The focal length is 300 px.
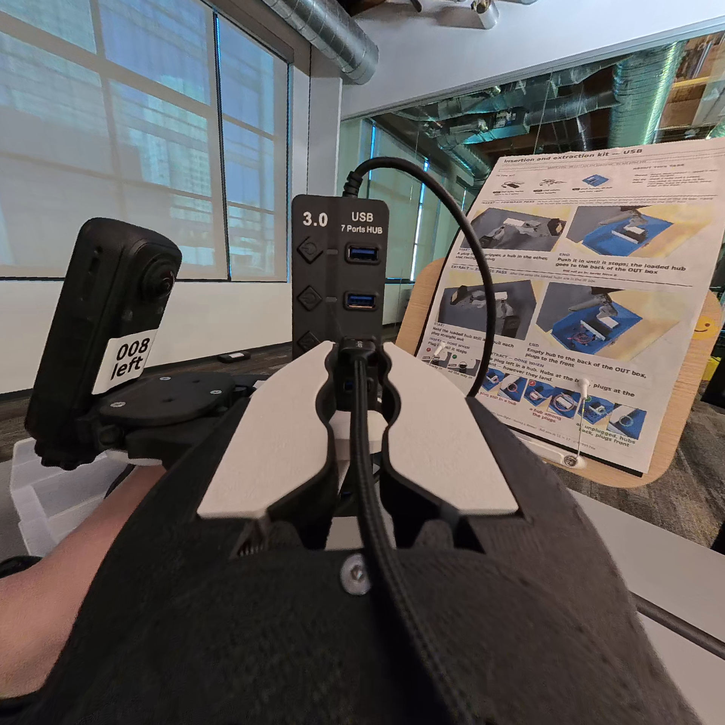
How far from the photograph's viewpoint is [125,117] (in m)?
2.11

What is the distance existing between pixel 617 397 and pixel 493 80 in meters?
2.96

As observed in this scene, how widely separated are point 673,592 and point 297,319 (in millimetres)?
517

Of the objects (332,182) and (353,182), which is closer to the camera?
(353,182)

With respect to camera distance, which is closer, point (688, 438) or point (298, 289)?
point (298, 289)

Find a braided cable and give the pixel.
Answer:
(366, 490)

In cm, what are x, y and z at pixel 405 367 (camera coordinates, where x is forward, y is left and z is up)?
(10.9, -1.5, -0.2)

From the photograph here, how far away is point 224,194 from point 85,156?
963 millimetres

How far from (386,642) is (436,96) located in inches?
133.70

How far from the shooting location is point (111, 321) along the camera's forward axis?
13.4cm

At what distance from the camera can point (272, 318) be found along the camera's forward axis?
134.56 inches

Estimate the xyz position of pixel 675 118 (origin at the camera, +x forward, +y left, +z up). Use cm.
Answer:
(356.1, -366.7, 285.3)

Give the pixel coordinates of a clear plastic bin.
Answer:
(31, 490)

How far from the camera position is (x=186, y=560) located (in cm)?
5.6

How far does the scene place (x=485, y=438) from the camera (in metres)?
0.08

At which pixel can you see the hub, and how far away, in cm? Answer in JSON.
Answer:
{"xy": [337, 274], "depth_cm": 14.6}

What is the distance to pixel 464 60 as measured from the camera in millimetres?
2320

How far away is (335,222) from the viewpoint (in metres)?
0.14

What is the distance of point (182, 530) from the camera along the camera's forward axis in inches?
2.37

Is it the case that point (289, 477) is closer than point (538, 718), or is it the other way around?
point (538, 718)
